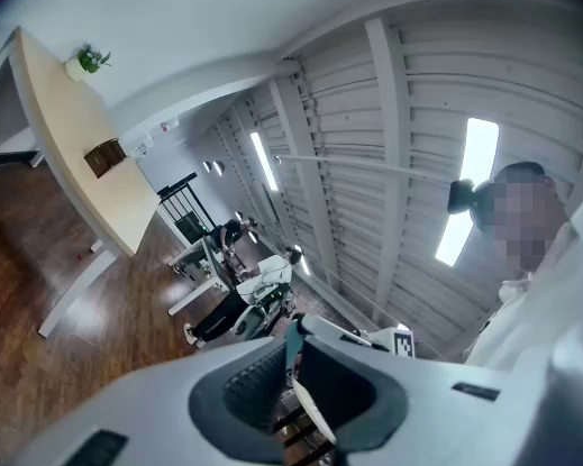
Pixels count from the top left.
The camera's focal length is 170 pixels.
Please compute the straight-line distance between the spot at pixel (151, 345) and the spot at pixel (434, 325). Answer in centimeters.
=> 384.6 centimeters.
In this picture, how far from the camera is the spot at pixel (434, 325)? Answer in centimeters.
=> 212.6 centimeters.
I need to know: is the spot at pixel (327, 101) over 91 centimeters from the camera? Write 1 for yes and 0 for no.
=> 1
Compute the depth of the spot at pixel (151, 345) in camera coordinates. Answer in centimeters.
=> 90.7 centimeters.
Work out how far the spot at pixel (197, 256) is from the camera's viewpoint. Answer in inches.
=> 96.4 inches.
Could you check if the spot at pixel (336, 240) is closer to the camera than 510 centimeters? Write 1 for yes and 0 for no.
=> 1
